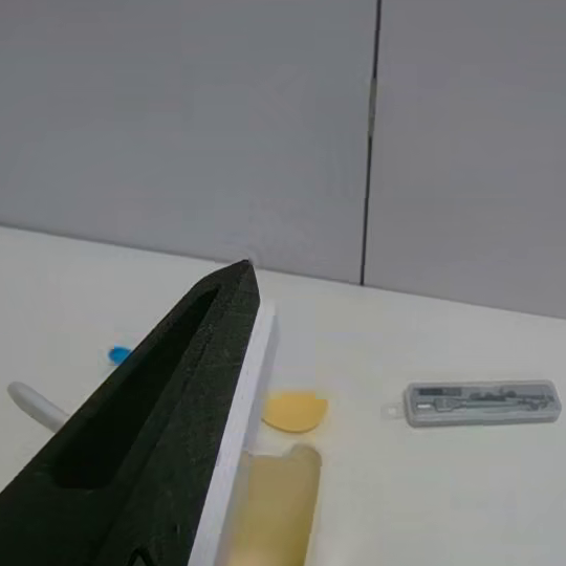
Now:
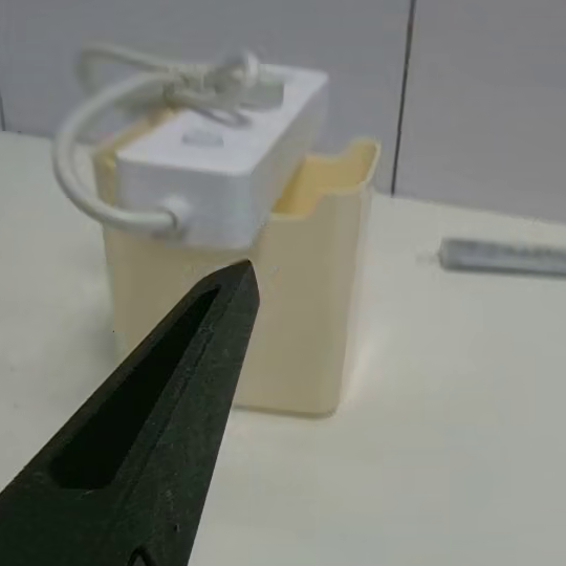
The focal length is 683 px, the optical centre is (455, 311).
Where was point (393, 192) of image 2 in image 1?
[362, 284]
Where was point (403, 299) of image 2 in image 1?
[366, 478]
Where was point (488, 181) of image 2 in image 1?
[460, 278]
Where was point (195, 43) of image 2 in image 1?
[143, 147]
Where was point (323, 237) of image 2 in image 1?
out of view
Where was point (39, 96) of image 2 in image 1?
out of view
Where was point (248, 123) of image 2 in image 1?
hidden
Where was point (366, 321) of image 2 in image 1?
[329, 523]
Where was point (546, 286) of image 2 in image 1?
[510, 437]
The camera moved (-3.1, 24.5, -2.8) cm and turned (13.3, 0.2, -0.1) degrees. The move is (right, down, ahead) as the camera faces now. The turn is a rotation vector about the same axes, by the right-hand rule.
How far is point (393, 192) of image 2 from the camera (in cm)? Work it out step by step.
Same point in image 1: (362, 284)
Lens distortion: small
Corrected for the turn = (362, 284) rotated by (-13.3, -0.2, 0.1) degrees = (358, 444)
Parallax in y = 444 − 192 = 252 px
Pixels from centre = 444 − 311 = 133 px
Depth = (focal length × move down − pixels from centre × move ahead) / parallax = (683 × 24.5 − 133 × (-2.8)) / 252 = (16733.5 − (-372.4)) / 252 = 17105.9 / 252 = 67.9 cm
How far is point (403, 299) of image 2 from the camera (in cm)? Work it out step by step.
Same point in image 1: (366, 478)
Lens distortion: small
Corrected for the turn = (366, 478) rotated by (-13.3, -0.2, 0.1) degrees = (355, 660)
Parallax in y = 660 − 299 = 361 px
Pixels from centre = 660 − 311 = 349 px
Depth = (focal length × move down − pixels from centre × move ahead) / parallax = (683 × 24.5 − 349 × (-2.8)) / 361 = (16733.5 − (-977.2)) / 361 = 17710.7 / 361 = 49.1 cm
